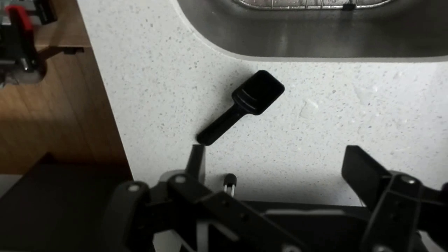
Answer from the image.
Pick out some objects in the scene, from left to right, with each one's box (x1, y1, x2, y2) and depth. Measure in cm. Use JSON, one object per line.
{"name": "stainless steel sink", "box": [178, 0, 448, 58], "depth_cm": 41.2}
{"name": "black plastic scoop", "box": [196, 70, 285, 146], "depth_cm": 29.7}

